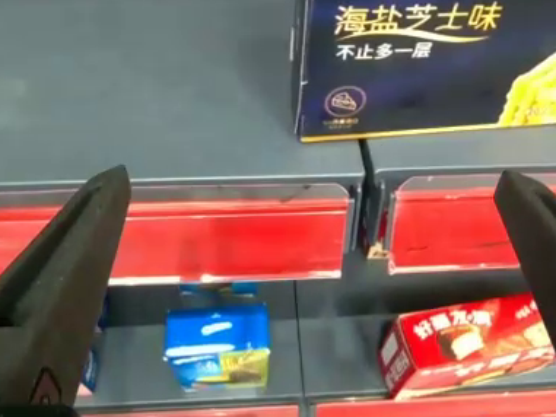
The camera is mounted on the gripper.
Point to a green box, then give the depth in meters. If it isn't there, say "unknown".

unknown

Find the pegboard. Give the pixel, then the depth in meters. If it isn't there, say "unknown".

unknown

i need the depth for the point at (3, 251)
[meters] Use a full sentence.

The camera is separated from the point at (3, 251) by 0.206 m.

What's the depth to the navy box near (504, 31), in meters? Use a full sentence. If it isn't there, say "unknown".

In camera coordinates, the navy box near (504, 31) has a depth of 0.170 m.

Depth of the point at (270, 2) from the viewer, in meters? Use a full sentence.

The camera is separated from the point at (270, 2) by 0.267 m.

